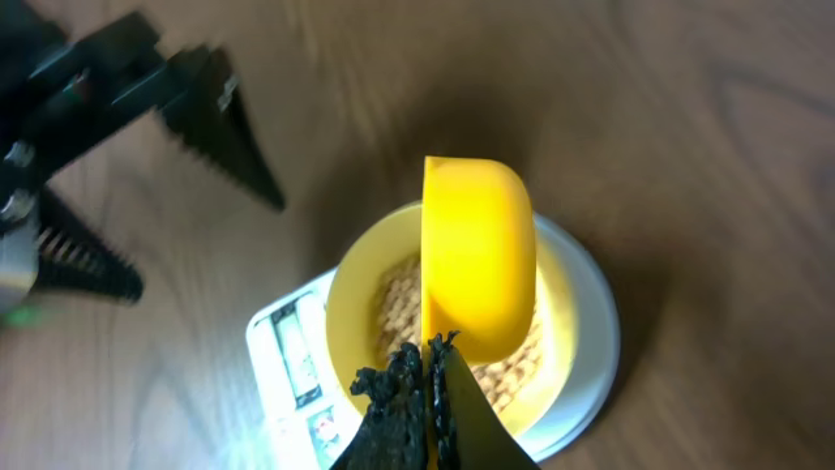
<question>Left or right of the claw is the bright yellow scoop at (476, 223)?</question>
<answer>right</answer>
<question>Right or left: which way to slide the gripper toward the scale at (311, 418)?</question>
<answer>left</answer>
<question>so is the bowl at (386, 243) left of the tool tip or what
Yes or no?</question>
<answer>Yes</answer>
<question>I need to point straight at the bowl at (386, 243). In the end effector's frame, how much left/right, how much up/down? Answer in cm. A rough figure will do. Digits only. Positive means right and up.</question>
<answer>[-2, -3]</answer>
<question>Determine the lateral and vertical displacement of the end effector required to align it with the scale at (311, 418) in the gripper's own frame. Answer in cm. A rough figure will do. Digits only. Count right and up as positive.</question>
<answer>[-6, -14]</answer>
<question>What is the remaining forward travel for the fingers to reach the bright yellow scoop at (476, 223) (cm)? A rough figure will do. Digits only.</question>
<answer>3</answer>
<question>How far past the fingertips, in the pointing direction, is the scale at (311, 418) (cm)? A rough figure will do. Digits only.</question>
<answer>12</answer>
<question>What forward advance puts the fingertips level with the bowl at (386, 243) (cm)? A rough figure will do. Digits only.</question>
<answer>13</answer>
